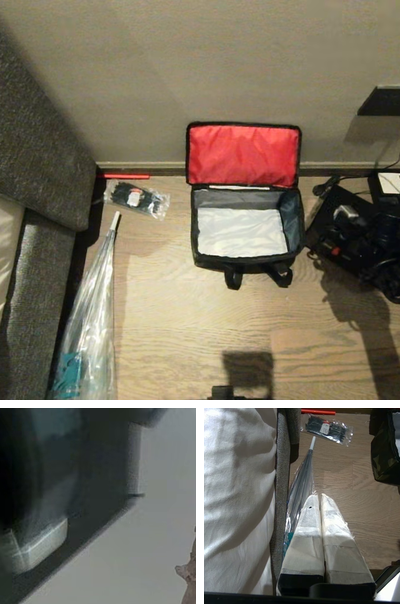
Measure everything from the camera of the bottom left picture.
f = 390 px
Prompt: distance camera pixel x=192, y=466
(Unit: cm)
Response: Its depth is about 48.2 centimeters.

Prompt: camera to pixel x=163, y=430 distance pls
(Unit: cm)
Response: Estimated at 51.1 centimeters.

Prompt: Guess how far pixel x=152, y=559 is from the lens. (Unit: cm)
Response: About 47.4 centimeters from the camera.

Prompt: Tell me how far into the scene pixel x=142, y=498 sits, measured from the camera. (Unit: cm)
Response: Approximately 50.1 centimeters.

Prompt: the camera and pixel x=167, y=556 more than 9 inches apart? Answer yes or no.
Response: yes

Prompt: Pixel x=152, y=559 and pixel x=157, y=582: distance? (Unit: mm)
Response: Around 29 millimeters.

